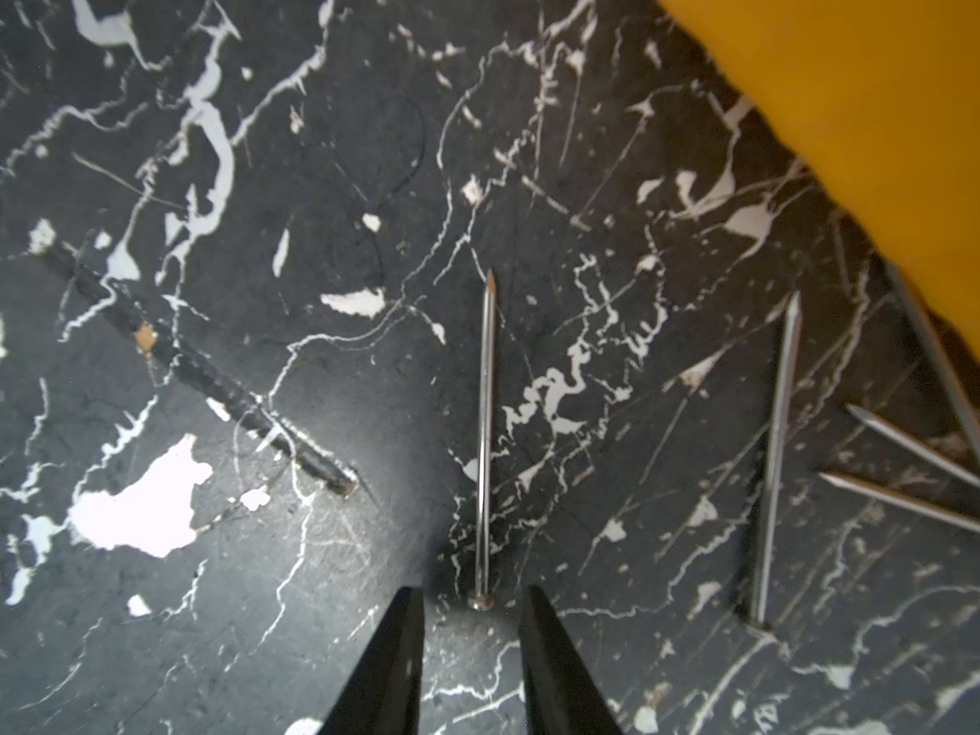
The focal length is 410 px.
Say how far the tool tip is from the short grey metal rod located at (837, 478). Answer in m. Just the number. Answer: 0.090
